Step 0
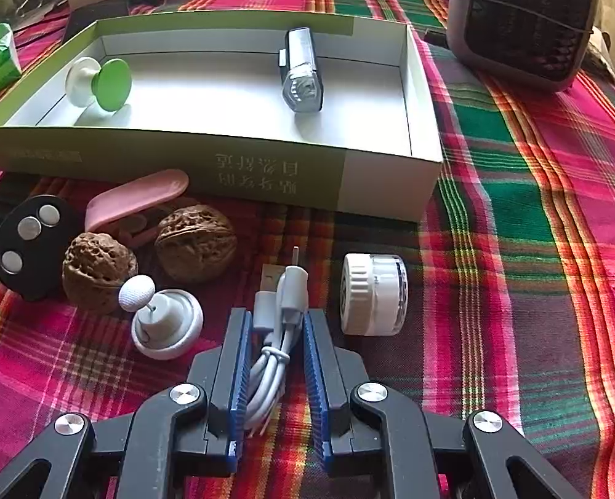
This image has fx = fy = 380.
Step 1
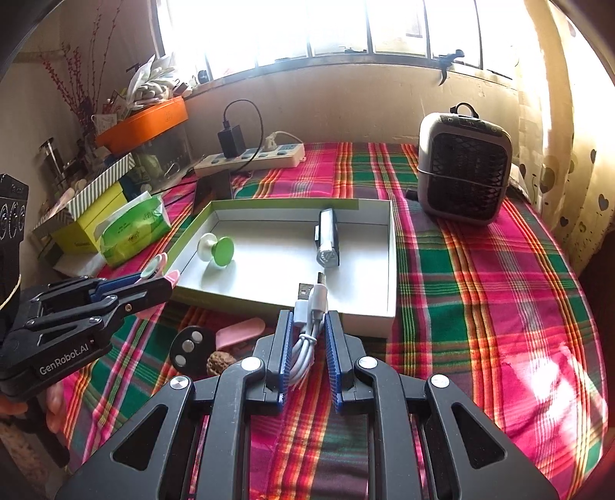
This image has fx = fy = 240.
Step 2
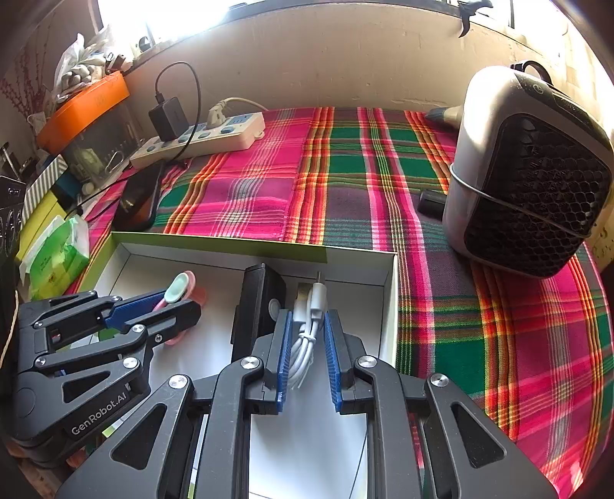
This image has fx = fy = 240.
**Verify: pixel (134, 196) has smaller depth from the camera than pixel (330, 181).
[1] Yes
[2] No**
[2]

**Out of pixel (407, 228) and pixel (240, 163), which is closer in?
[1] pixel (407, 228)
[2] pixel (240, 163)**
[1]

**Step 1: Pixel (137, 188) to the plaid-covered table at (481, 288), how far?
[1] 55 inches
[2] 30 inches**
[2]

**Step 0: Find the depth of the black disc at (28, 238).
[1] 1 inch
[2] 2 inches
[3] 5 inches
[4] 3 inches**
[3]

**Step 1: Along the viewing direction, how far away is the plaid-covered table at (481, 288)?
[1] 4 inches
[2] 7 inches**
[2]

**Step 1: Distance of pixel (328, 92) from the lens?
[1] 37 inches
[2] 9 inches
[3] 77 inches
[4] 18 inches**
[4]

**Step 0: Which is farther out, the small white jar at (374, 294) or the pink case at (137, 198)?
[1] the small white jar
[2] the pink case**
[2]

